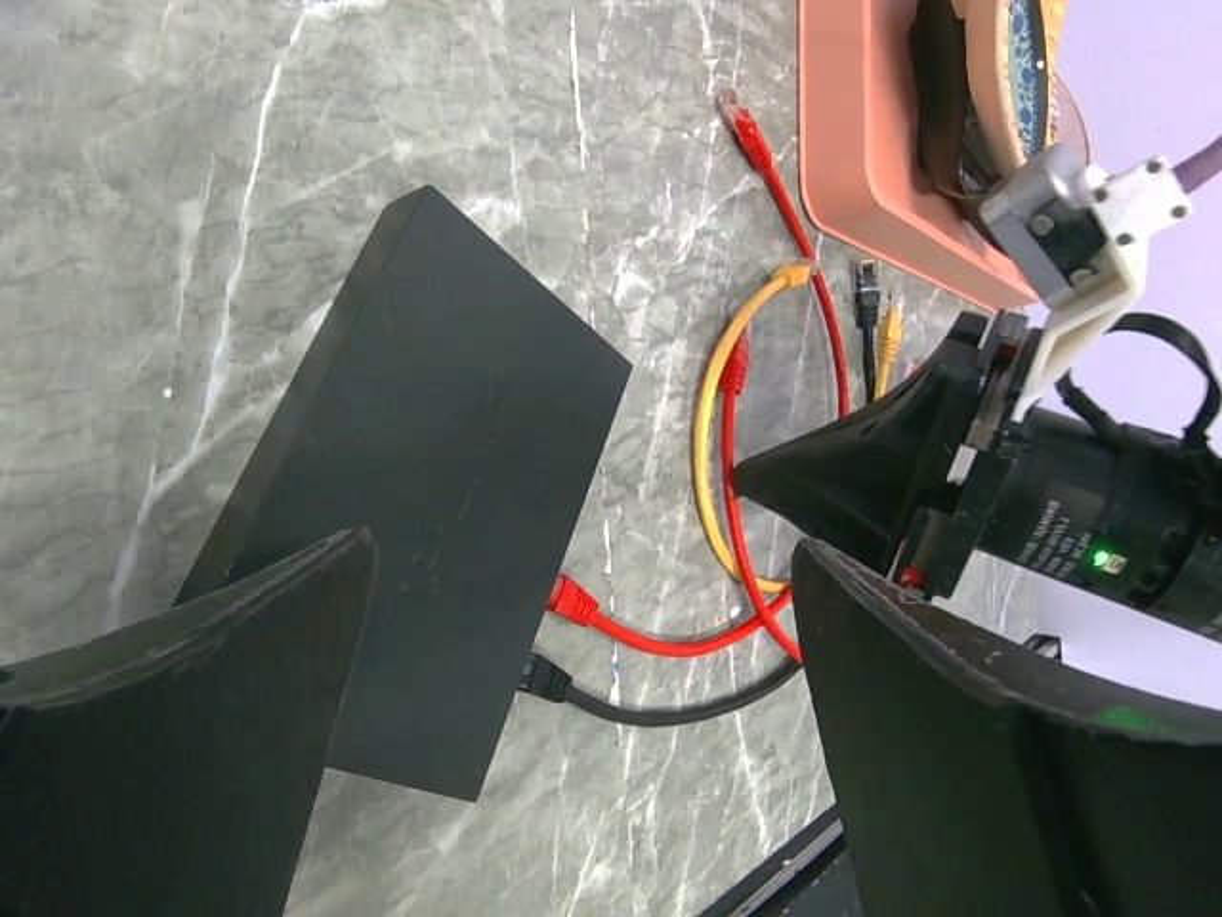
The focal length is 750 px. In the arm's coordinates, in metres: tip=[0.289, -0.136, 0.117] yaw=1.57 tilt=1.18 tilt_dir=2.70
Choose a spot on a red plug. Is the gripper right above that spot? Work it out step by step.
Red plug: pixel (732, 109)
Spot straight below the gripper: (379, 546)
Error right in the picture ≈ 0.190 m
Error up in the picture ≈ 0.218 m
Picture right, in the arm's axes = (cos(yaw), sin(yaw)) = (cos(1.57), sin(1.57)) = (0.001, 1.000)
Picture up, in the arm's axes = (-sin(yaw), cos(yaw)) = (-1.000, 0.001)
Move = error right × picture right + error up × picture up = 0.190 × (0.001, 1.000) + 0.218 × (-1.000, 0.001) = (-0.218, 0.190) m
Goal = tip + move = (0.289, -0.136) + (-0.218, 0.190) = (0.071, 0.054) m
Length of the move = √((-0.218)² + 0.190²) = 0.289 m
Lined up (within 0.02 m)? 0.289 ≥ 0.02, so no
